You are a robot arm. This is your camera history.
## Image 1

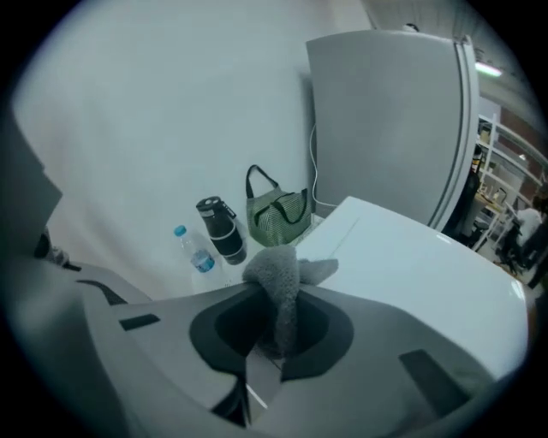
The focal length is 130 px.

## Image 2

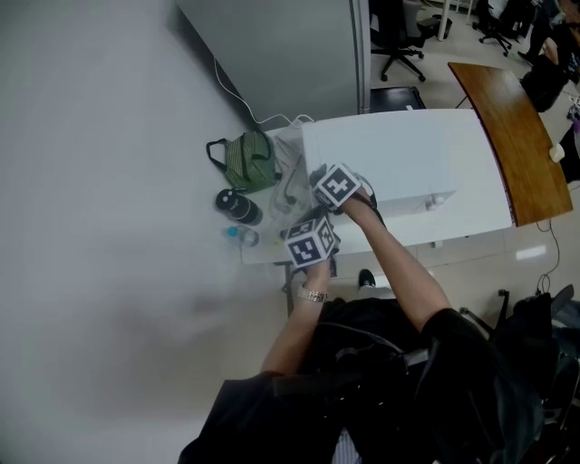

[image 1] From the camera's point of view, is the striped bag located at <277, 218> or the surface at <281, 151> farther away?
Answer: the surface at <281, 151>
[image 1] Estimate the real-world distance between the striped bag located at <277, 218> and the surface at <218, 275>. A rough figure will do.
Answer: 27 cm
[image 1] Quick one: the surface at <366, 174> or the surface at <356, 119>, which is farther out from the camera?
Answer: the surface at <366, 174>
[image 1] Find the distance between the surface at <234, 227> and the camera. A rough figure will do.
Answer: 38 cm
